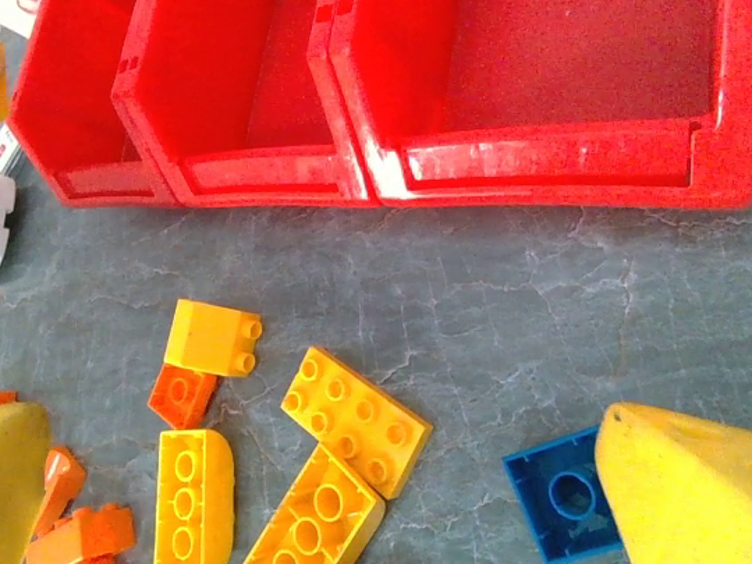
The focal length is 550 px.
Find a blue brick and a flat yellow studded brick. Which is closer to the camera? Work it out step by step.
Blue brick: pixel (561, 502), depth ≈ 16.6 cm
Flat yellow studded brick: pixel (353, 418), depth ≈ 22.4 cm
Comparison: 16.6 < 22.4
Closer: blue brick
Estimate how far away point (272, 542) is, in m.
0.217
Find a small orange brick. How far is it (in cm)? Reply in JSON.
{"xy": [181, 390], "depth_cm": 28.7}
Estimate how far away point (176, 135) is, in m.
0.273
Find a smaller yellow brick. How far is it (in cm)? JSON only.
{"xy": [213, 339], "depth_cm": 26.2}
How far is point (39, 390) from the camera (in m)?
0.373
